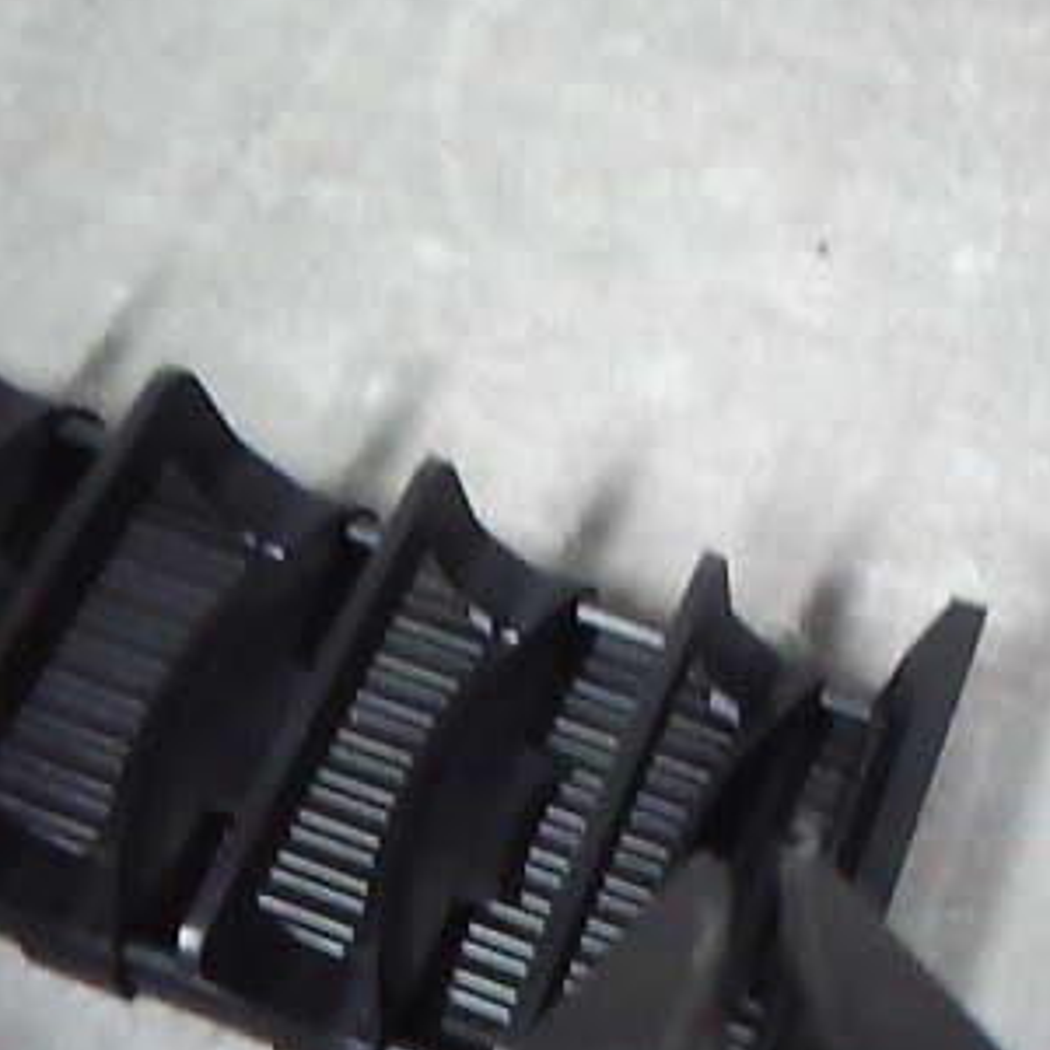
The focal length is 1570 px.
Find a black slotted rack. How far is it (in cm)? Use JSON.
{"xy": [306, 768], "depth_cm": 29.5}
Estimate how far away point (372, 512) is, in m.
0.38
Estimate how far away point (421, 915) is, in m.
0.33
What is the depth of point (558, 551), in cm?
38.7
